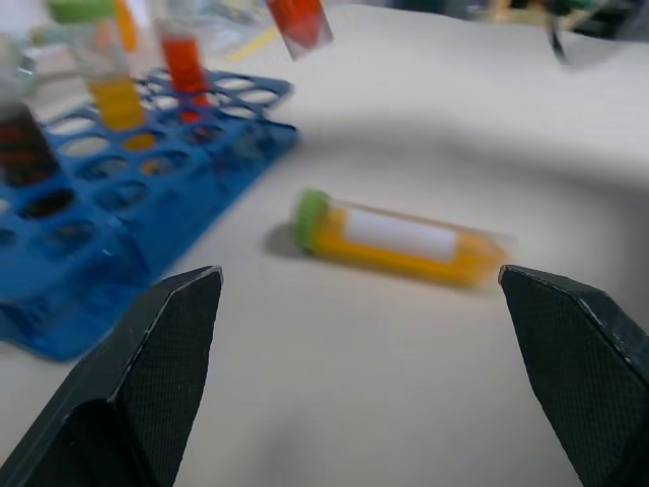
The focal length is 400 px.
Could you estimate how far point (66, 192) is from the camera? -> Looks like 0.214 meters.
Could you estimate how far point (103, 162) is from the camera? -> Looks like 0.237 meters.
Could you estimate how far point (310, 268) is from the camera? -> Looks like 0.224 meters.
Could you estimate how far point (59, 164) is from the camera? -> Looks like 0.225 meters.
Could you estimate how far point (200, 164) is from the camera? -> Looks like 0.232 meters.
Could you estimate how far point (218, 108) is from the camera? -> Looks like 0.287 meters.
